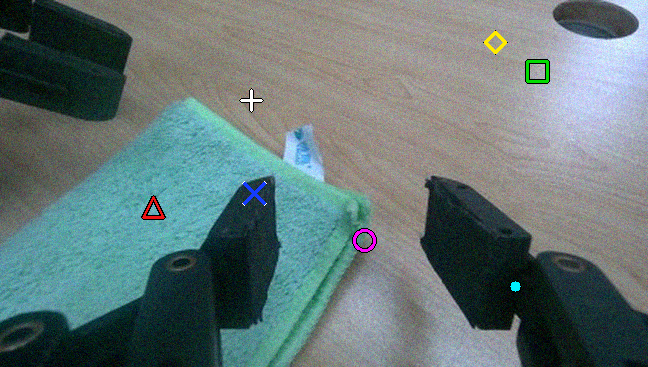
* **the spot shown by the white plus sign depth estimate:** 20 cm
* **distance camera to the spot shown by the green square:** 19 cm
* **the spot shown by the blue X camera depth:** 9 cm
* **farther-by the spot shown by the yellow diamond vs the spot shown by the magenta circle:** 7 cm
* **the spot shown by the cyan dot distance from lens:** 7 cm
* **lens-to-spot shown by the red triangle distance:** 15 cm
